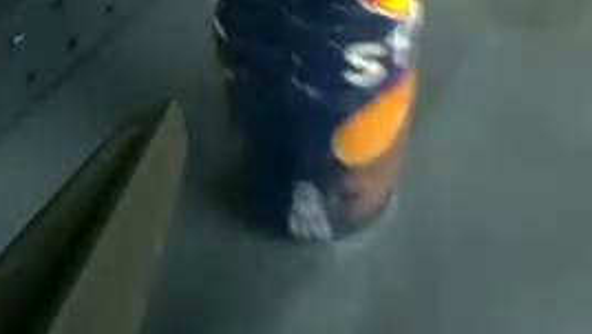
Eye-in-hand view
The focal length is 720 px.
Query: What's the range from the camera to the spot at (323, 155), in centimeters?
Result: Looks like 24.0 cm.
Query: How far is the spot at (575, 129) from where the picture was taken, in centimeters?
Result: Around 33.4 cm.
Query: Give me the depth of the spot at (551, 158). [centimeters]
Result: It's about 32.6 cm away.
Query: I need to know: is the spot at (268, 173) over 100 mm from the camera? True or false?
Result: true
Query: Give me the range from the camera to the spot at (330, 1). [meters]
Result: 0.181 m.
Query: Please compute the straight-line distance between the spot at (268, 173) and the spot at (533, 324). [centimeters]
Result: About 12.2 cm apart.
